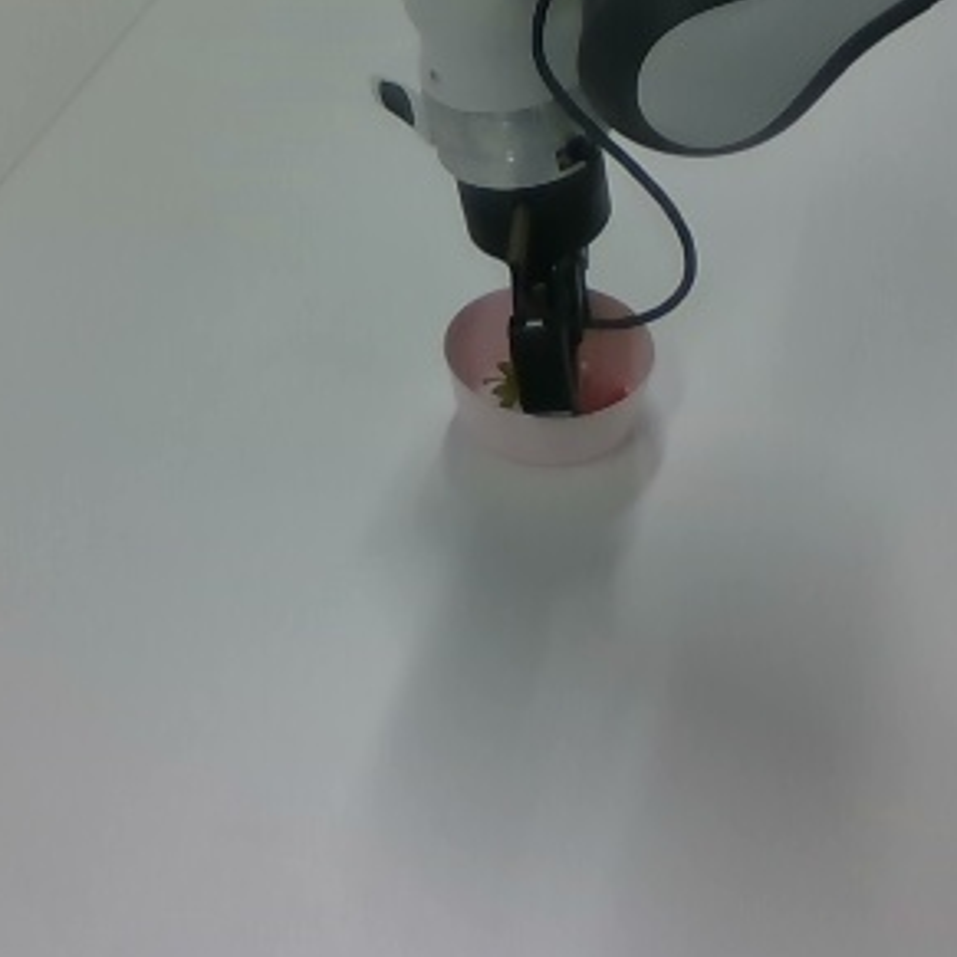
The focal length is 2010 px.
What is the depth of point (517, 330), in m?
0.991
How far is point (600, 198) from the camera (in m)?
0.992
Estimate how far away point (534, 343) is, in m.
0.991
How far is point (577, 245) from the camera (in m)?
0.993
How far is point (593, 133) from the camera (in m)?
0.955
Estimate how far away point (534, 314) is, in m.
0.996
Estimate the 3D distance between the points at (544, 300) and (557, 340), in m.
0.026
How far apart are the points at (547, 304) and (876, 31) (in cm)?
25.0
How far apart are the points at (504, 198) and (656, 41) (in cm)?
18.1
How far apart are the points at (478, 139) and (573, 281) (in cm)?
11.8
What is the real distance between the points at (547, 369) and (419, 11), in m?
0.200
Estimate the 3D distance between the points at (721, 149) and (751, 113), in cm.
2.4
